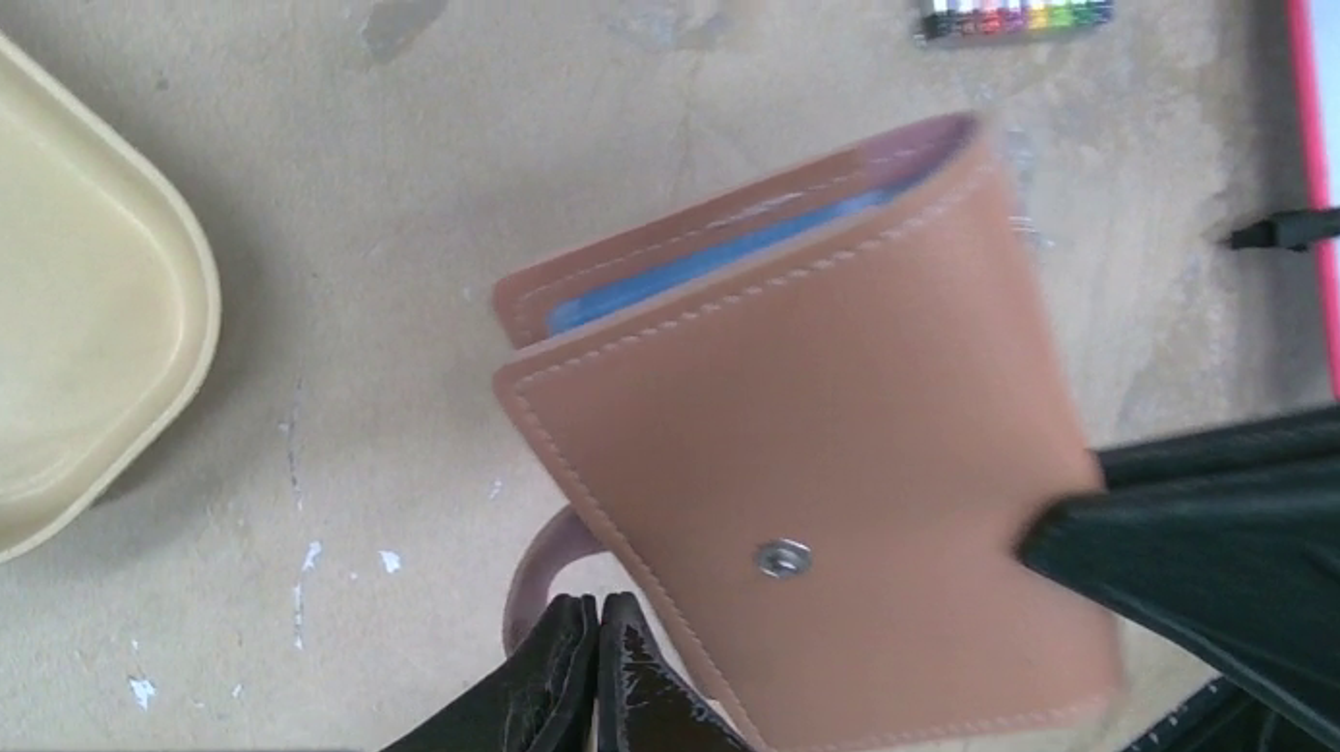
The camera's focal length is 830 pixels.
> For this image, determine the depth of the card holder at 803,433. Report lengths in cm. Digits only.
11.7
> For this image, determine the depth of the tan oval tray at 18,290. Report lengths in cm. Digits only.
19.6
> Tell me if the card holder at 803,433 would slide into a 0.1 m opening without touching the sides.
yes
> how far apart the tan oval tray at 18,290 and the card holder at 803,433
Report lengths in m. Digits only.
0.192
